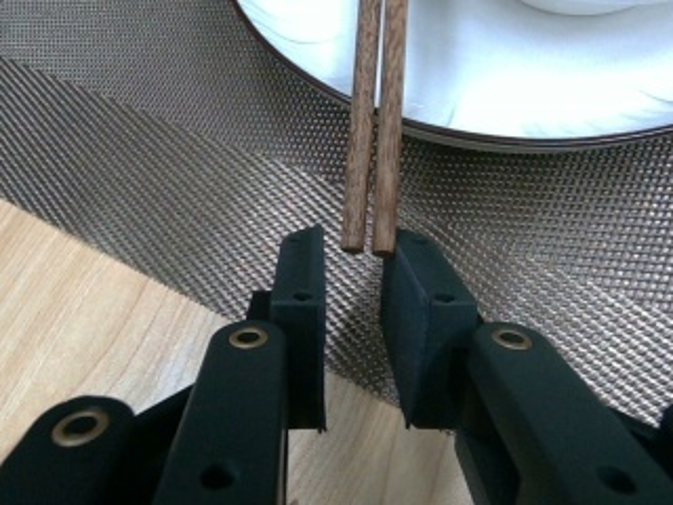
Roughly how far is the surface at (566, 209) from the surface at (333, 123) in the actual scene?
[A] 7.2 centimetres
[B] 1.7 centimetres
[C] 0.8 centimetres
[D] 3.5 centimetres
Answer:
A
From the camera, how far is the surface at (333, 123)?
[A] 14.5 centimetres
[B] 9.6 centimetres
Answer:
A
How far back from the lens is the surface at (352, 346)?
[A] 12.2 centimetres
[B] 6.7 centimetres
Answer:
A
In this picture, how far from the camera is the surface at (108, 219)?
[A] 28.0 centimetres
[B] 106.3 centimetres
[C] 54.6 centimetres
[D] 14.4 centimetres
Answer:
D
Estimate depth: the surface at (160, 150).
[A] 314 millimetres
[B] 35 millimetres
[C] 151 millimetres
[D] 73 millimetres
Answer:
C
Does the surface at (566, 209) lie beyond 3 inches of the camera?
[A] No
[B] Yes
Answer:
B
